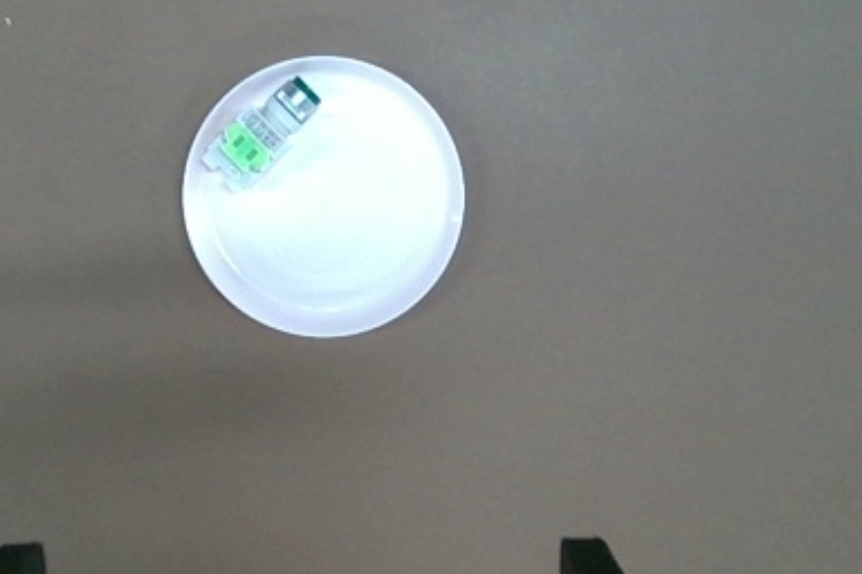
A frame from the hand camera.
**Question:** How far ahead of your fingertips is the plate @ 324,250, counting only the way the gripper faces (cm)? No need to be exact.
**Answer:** 43

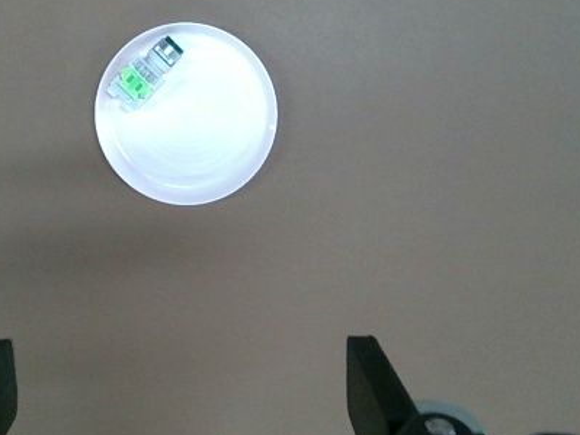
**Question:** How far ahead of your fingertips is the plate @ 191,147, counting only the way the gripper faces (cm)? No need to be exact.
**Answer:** 43

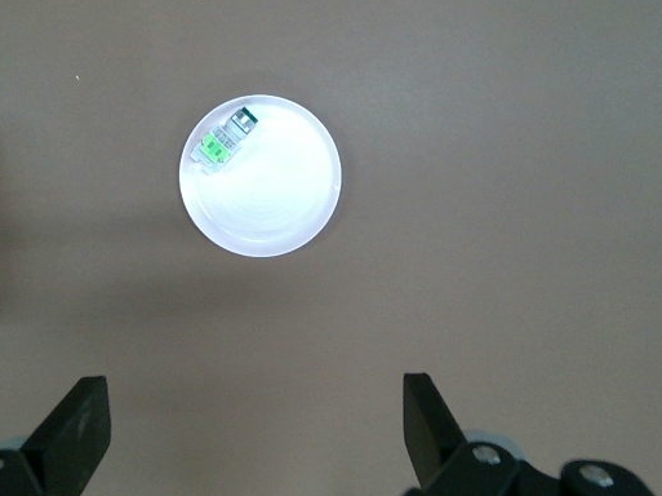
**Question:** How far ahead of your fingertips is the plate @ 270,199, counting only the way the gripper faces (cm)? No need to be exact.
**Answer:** 43

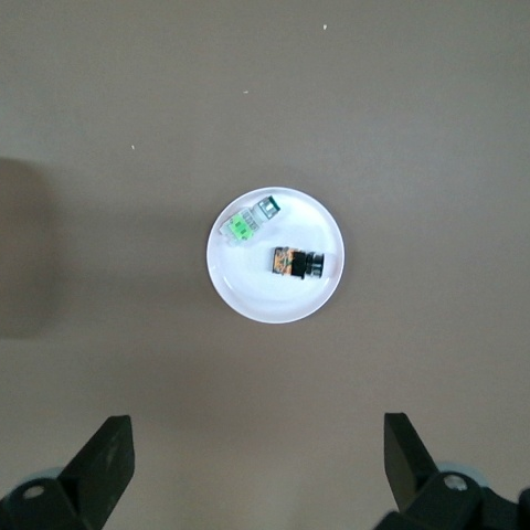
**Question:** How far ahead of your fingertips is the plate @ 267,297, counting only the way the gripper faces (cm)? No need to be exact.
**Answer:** 43

